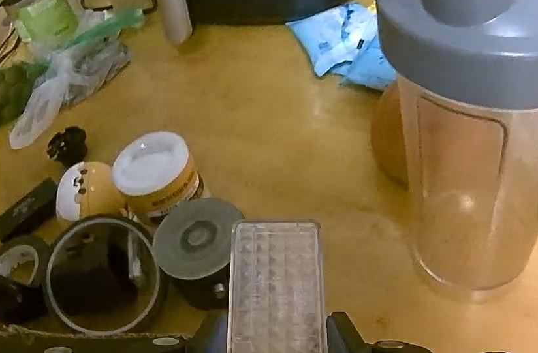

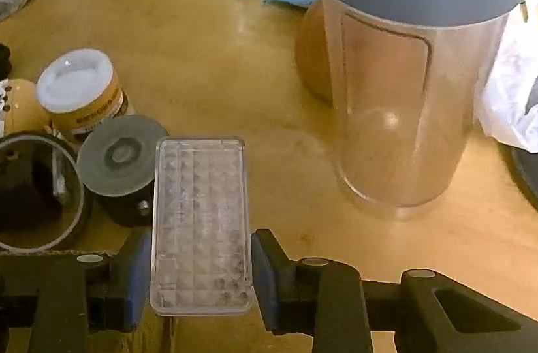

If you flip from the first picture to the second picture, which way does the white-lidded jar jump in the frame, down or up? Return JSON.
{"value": "up"}
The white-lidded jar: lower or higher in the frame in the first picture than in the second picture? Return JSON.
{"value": "lower"}
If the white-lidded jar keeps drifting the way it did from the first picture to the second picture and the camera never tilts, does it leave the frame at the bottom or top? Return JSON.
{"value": "top"}
